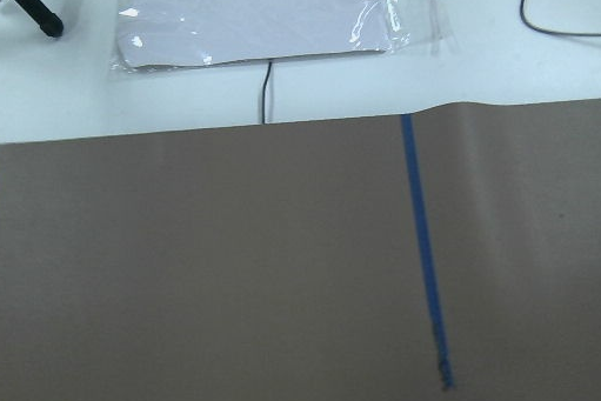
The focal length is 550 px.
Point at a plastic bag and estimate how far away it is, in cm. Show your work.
Pixel: (280, 14)
Edges: (120, 17), (440, 17)
Size in pixels = 440 - 120 = 320 px
Actual size ≈ 40.5 cm
Distance = focal length * actual size / size in pixels = 550 * 40.5 / 320 = 69.6 cm
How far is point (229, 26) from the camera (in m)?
0.685
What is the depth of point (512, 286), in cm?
45.0
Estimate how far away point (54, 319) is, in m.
0.464
